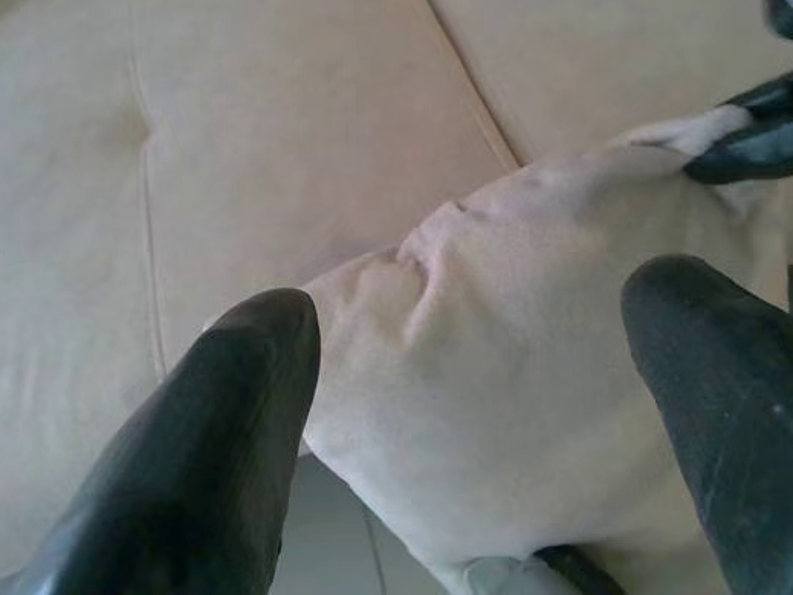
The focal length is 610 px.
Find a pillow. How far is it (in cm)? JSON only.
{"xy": [534, 305], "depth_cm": 26.8}
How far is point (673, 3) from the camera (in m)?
0.45
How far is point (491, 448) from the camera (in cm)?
28.2
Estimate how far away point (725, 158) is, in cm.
25.9
